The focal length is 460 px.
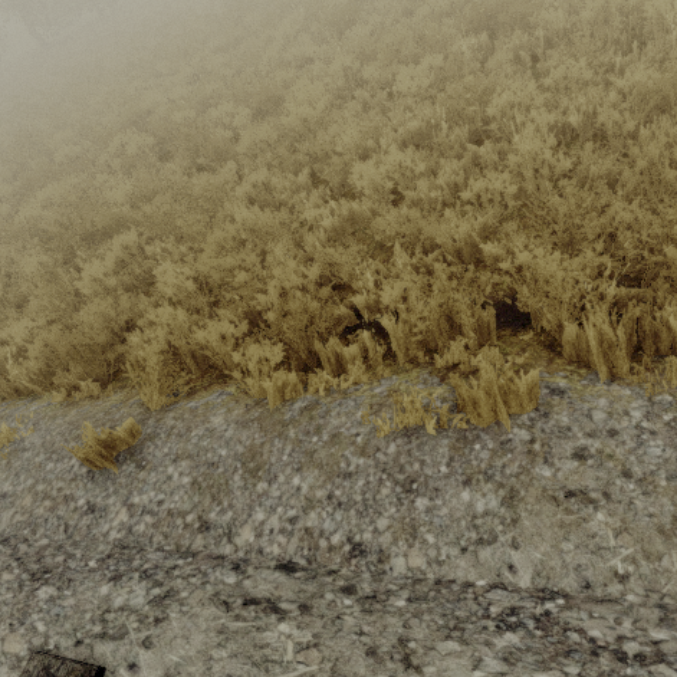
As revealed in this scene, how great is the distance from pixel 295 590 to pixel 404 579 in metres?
0.55

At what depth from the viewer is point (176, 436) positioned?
11.4ft

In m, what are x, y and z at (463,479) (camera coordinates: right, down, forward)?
(0.66, 0.72, 2.49)

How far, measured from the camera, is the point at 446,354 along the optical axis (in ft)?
11.0

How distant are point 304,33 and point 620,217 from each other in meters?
8.75

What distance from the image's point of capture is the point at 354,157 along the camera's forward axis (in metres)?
5.07

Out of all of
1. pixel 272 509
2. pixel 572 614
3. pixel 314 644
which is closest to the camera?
pixel 572 614

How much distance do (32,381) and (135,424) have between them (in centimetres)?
246

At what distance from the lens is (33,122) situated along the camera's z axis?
45.3ft

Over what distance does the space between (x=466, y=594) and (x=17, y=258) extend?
8135 millimetres

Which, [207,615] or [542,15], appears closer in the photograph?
[207,615]

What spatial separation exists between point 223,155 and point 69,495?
5.41 m

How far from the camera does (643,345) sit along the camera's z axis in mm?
2821

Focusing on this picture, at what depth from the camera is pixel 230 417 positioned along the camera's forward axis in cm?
343

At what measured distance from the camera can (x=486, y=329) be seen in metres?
3.49

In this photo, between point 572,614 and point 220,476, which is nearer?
point 572,614

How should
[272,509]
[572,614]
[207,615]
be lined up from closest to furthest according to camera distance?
[572,614] → [207,615] → [272,509]

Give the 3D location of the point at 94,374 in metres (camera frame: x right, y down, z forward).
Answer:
(-2.49, 0.34, 4.79)

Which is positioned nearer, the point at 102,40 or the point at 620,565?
the point at 620,565

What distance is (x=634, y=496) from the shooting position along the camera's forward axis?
2148 mm

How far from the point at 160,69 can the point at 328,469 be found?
14.2 m

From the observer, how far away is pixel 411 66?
251 inches

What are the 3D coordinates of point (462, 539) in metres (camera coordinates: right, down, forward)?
(0.60, 0.95, 2.32)
